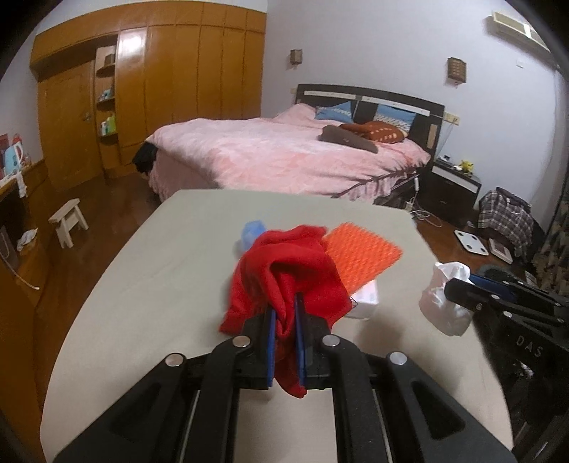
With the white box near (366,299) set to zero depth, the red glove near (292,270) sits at -11.1 cm.
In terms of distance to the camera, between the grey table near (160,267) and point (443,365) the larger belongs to the grey table near (160,267).
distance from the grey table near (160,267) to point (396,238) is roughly 41.5 cm
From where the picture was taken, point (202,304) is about 24.1 cm away.
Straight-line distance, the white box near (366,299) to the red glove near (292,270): 14.8 cm.
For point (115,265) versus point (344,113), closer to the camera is point (115,265).
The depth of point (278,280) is 10.9 cm.
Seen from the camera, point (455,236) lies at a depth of 136.4 cm.
